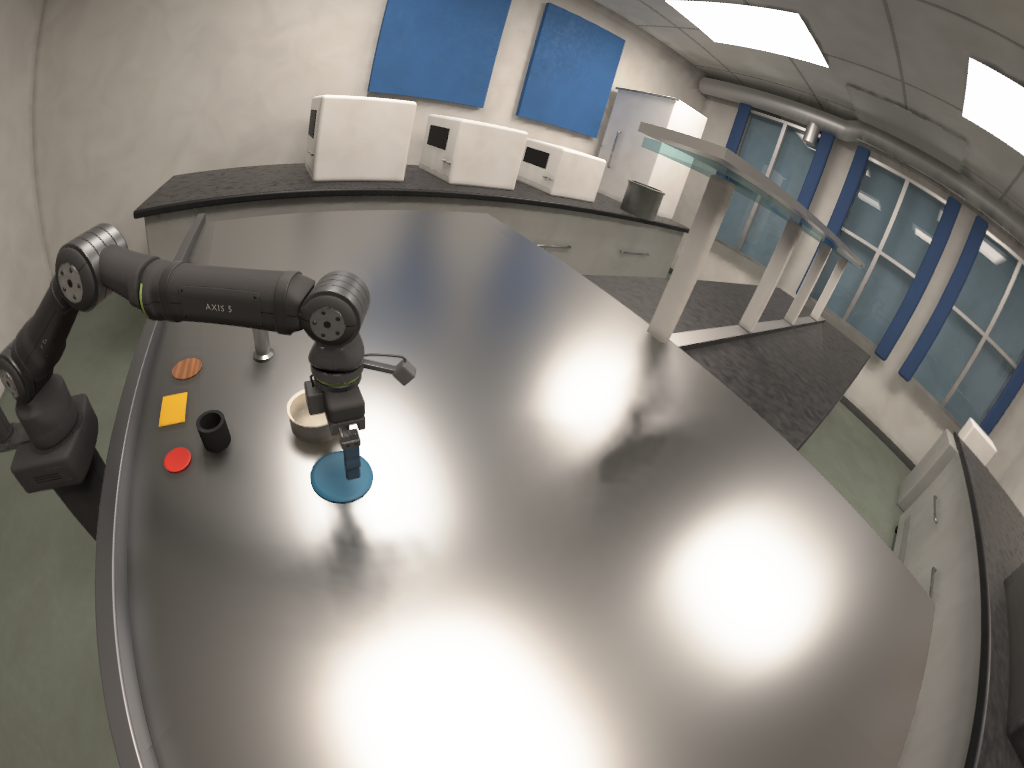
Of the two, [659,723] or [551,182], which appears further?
[551,182]

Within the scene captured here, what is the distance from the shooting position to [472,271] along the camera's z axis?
4.539 ft

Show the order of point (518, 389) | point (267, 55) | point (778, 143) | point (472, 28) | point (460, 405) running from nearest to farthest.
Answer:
point (460, 405) < point (518, 389) < point (267, 55) < point (472, 28) < point (778, 143)

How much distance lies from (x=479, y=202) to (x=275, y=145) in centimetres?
184.1

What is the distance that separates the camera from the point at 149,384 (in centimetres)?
60.0

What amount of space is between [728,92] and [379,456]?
5873 millimetres

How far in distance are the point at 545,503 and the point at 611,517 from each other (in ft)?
0.40

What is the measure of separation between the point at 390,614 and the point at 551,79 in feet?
14.32

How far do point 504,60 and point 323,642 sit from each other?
4210 mm

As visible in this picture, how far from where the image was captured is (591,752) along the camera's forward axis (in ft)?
1.10

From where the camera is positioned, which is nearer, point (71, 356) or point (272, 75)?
point (71, 356)

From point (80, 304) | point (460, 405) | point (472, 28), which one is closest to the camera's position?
point (80, 304)

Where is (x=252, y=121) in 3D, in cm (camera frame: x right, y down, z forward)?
(-205.5, -207.9, 218.0)

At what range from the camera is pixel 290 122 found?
7.774 ft

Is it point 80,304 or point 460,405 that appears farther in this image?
point 460,405

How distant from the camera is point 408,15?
7.101 feet

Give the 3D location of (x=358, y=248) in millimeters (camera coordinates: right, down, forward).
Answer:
(-574, -507, 1350)

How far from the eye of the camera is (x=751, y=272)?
4.50m

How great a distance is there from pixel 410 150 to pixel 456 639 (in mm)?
3721

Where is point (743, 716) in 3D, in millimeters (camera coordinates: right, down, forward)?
(350, 503, 376)

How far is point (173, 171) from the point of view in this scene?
2.02 metres

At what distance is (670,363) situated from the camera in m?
1.19

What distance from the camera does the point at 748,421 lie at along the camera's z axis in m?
1.03
